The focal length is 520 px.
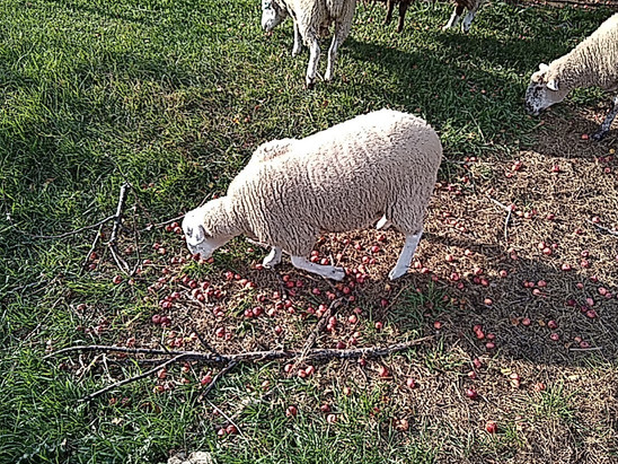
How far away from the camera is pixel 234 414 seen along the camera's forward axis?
2.86 meters

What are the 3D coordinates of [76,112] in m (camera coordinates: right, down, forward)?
(-2.13, -1.09, 4.76)

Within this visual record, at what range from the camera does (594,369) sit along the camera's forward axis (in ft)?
10.1

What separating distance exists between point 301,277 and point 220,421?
1.11 metres

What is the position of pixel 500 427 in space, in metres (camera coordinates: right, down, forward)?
(1.03, 1.05, 2.83)

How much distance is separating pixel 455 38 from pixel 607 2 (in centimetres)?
289

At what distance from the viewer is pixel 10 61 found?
5.26 metres

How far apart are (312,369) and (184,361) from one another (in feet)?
2.50

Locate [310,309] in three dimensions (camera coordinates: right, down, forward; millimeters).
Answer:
(11, 501, 3372)

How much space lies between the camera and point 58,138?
445cm

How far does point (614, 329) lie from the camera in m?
3.29

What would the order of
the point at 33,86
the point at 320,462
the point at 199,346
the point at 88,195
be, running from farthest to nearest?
the point at 33,86, the point at 88,195, the point at 199,346, the point at 320,462

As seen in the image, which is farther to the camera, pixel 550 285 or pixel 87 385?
pixel 550 285

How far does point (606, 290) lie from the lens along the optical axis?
349 centimetres

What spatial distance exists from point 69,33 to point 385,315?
4.88m

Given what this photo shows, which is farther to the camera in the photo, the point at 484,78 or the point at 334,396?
the point at 484,78

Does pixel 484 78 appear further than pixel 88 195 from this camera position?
Yes

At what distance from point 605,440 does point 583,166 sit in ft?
8.41

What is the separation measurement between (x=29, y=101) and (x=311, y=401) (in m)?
3.77

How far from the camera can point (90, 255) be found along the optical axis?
364 cm

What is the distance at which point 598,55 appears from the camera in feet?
15.1

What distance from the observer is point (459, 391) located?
2.99 m

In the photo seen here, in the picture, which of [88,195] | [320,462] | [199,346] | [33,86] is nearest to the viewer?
[320,462]
